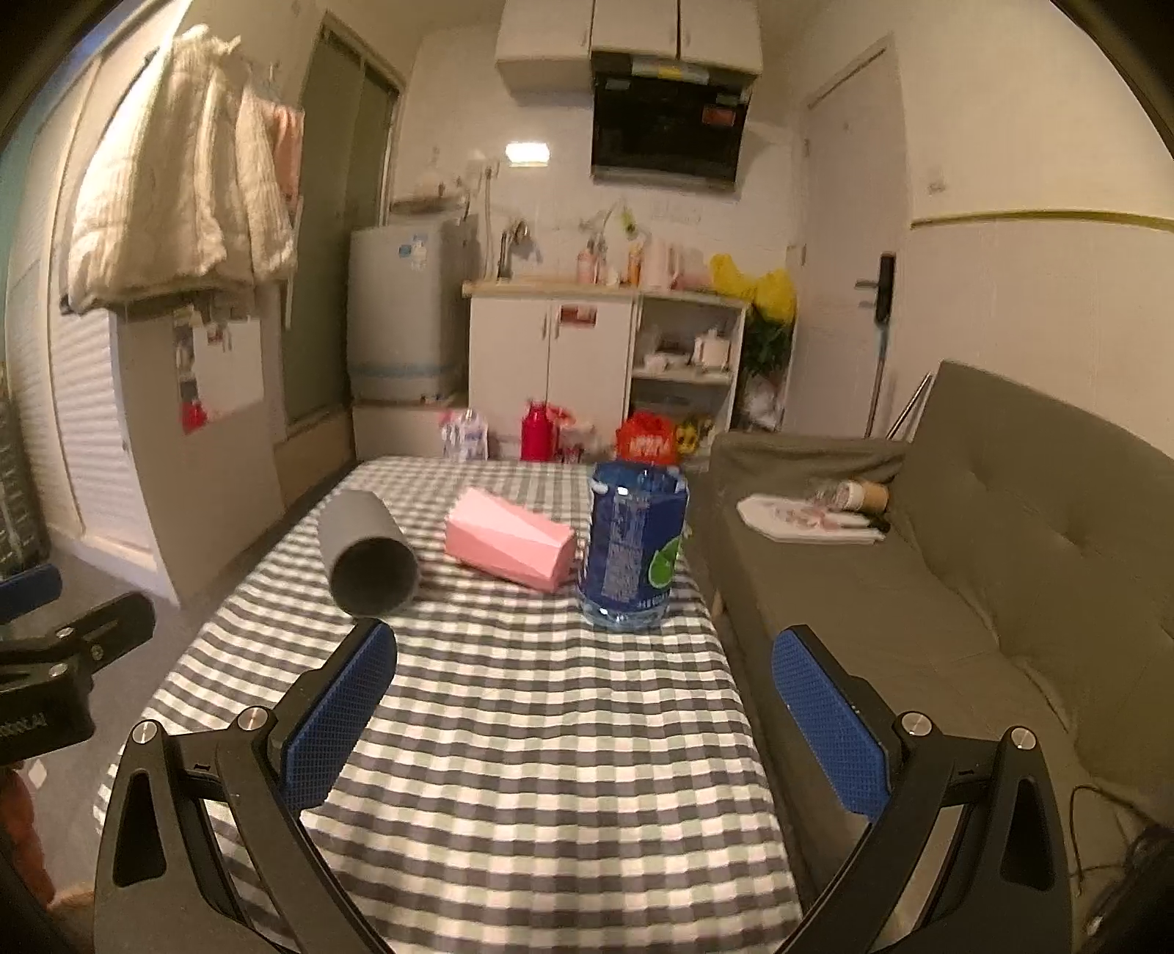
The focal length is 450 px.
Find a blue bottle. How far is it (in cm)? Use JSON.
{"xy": [637, 501], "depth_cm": 27.7}
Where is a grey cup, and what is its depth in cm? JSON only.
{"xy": [373, 571], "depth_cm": 33.4}
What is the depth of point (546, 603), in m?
0.344
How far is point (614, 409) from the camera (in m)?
1.946
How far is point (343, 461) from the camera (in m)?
1.876
